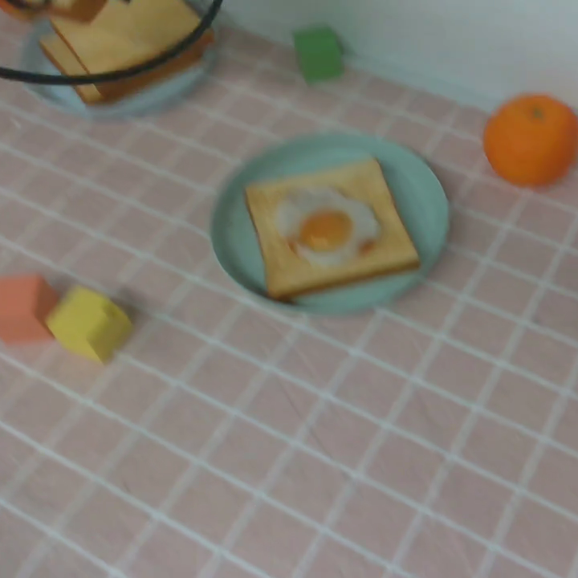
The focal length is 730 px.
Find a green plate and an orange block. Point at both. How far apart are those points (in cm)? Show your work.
Green plate: pixel (313, 153), depth ≈ 63.5 cm
Orange block: pixel (24, 298), depth ≈ 51.6 cm
Offset in the image plane ≈ 23.0 cm
Depth offset = 63.5 − 51.6 = 11.9 cm
Straight-line distance = √(offset in the image plane² + depth offset²) = √(23.0² + 11.9²) = 25.9 cm
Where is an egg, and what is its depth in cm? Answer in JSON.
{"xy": [327, 225], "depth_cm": 56.2}
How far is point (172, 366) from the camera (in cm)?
52.6
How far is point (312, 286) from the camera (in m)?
0.546
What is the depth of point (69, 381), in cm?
52.1
